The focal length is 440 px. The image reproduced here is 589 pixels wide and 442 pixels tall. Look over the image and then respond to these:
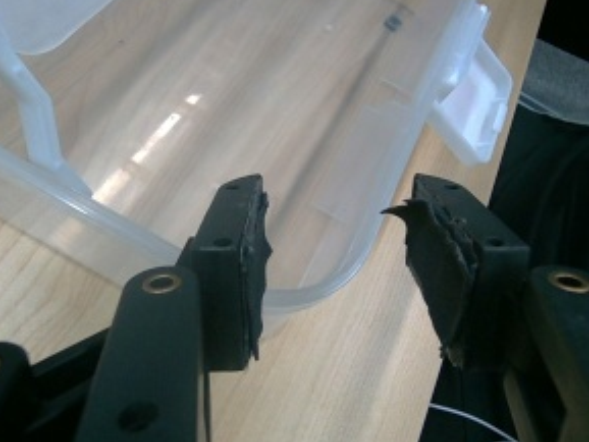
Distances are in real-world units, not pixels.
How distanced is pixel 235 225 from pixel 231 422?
151 mm

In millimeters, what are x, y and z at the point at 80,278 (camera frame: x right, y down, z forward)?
(-105, 28, 220)

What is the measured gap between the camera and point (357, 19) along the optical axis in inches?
13.55

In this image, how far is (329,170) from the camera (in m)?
0.278

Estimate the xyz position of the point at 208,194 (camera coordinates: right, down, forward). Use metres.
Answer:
(-0.048, -0.015, 0.253)

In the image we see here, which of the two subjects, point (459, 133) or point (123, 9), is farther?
point (123, 9)

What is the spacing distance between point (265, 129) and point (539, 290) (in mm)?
229

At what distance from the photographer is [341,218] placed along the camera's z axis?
0.264m

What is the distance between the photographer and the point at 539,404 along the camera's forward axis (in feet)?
0.226

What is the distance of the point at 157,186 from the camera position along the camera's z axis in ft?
0.814

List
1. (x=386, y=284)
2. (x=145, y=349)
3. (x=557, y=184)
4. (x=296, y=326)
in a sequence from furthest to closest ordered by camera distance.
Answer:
(x=557, y=184) → (x=386, y=284) → (x=296, y=326) → (x=145, y=349)

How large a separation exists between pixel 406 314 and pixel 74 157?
204 millimetres

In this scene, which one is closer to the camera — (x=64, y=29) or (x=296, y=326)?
(x=296, y=326)

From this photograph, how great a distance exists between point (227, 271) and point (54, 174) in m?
0.087

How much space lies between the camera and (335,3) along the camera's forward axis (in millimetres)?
347

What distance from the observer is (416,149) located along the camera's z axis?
302mm

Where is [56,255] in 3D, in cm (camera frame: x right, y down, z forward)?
(-11.9, 1.7, 22.2)

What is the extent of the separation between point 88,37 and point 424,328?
272 millimetres

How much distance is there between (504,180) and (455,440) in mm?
220

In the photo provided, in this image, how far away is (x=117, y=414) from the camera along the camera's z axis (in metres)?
0.051

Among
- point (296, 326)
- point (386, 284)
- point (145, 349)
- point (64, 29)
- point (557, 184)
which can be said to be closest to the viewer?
point (145, 349)

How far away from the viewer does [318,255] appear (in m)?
0.251

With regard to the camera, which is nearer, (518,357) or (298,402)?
(518,357)
